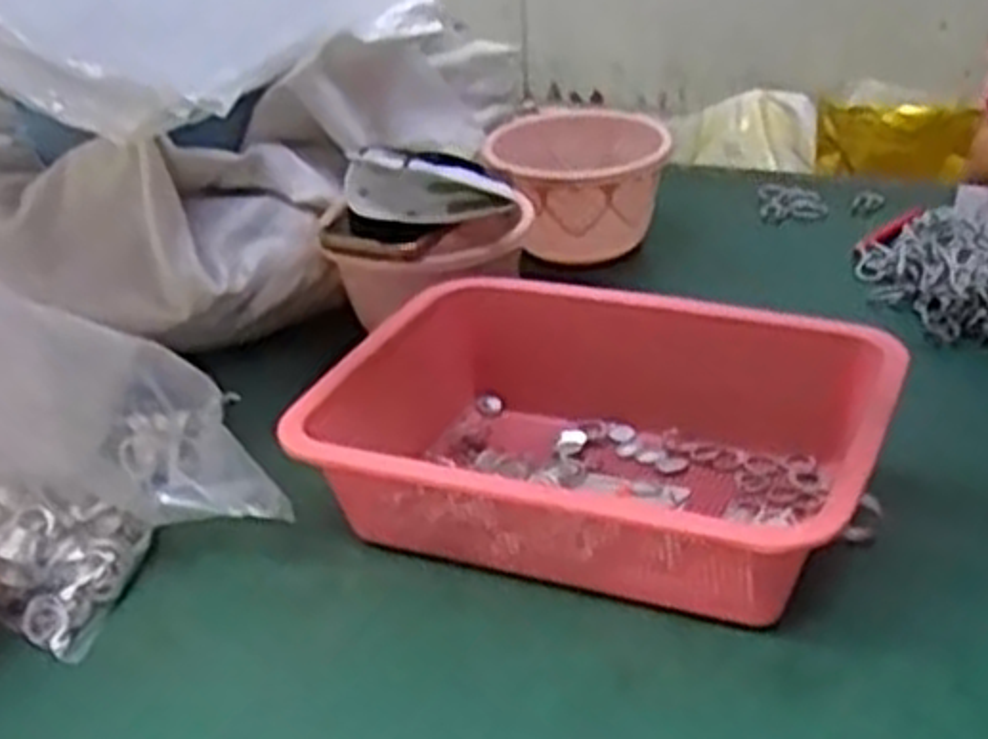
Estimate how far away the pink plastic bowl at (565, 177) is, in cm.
103.9
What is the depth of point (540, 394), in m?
0.677
